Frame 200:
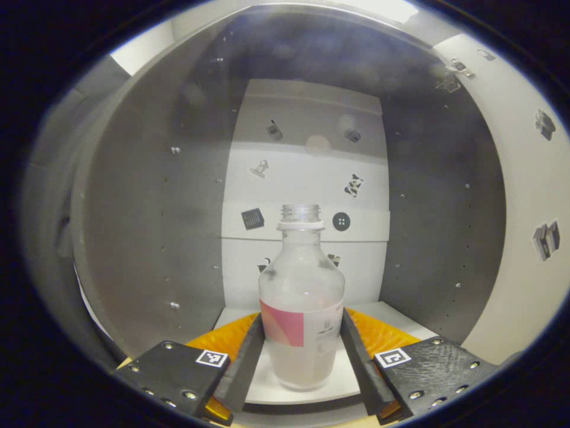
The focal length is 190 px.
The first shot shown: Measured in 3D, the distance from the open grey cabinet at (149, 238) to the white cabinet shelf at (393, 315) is 426 mm.
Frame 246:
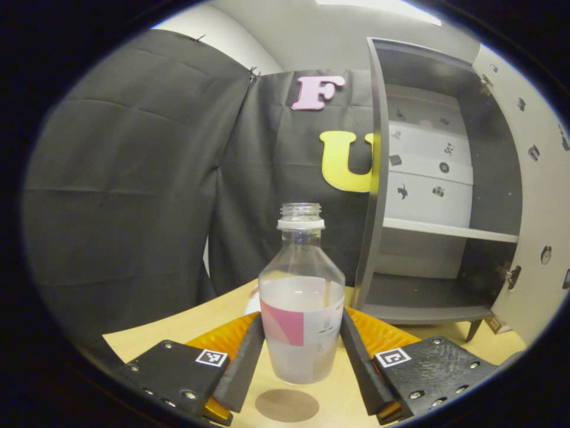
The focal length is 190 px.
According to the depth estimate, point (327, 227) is 760 mm from the camera.
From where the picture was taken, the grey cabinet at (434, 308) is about 267 mm away.
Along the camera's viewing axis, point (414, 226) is 267 mm out.
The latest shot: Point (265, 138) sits 901 mm from the camera.
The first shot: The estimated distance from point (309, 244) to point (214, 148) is 245 mm.
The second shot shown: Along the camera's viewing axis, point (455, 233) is 236 mm out.
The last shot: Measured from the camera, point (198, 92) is 700 mm away.
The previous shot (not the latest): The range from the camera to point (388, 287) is 352 mm.
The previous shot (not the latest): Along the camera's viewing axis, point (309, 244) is 117 mm out.
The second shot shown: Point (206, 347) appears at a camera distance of 74 mm.
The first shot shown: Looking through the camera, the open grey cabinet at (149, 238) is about 125 mm away.
